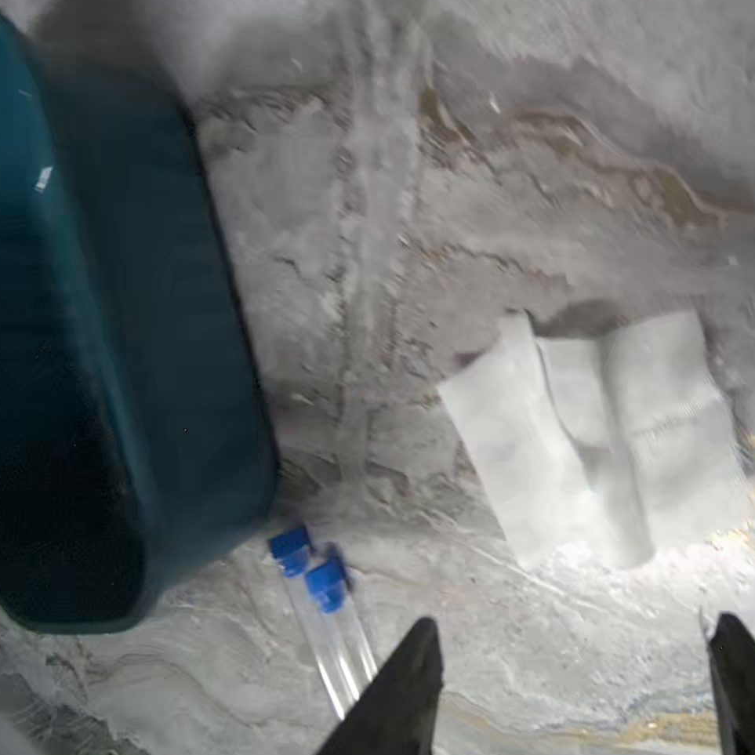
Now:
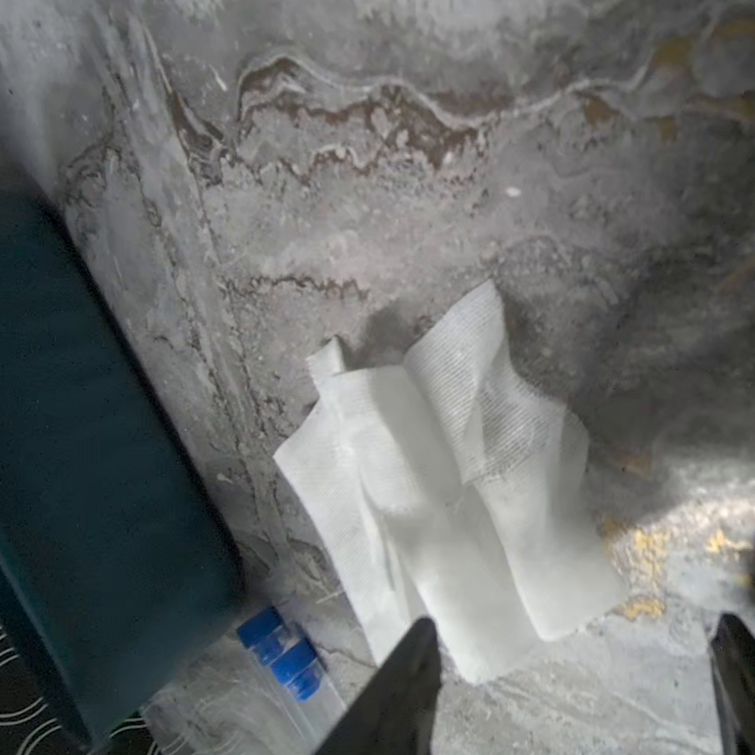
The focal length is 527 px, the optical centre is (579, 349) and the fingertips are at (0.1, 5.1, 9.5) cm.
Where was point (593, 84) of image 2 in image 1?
out of view
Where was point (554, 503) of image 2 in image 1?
[694, 459]
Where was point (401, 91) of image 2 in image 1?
[669, 176]
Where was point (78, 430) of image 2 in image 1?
[187, 320]
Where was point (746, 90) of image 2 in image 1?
out of view
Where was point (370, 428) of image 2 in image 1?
[581, 380]
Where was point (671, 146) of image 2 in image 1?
out of view
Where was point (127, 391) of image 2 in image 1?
[223, 297]
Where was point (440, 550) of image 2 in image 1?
[610, 475]
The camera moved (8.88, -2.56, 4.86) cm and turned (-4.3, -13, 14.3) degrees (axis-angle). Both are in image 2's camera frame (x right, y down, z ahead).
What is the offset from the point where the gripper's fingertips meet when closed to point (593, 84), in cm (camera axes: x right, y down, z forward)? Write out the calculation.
Match in image 1: out of view, so can't triangulate
Estimated depth ≈ 8.8 cm
Right of the camera ≈ 0.2 cm
Down from the camera ≈ -4.1 cm
From the fingertips = (right, down, depth) - fingertips = (0.2, -4.1, 8.8) - (0.1, 5.1, 9.5) = (0.1, -9.2, -0.7) cm
Between the fingers? no
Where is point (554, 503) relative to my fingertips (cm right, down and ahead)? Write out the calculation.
Match in image 1: (694, 459)
Lens distortion: small
Corrected for the turn = (694, 459) rotated by (4.3, 13, -14.3) degrees = (846, 377)
Disparity in x = 846 - 554 = 292 px
Pixels from centre = 846 - 579 = 267 px
Depth = (focal length * move right - pixels from centre * move ahead) / disparity = (527 * 8.88 - 267 * 4.86) / 292 = (4679.76 - 1297.62) / 292 = 3382.14 / 292 = 11.6 cm
Right of the camera ≈ -0.5 cm
Down from the camera ≈ 3.1 cm
From the fingertips = (right, down, depth) - fingertips = (-0.5, 3.1, 11.6) - (0.1, 5.1, 9.5) = (-0.6, -2.0, 2.1) cm
Between the fingers? no
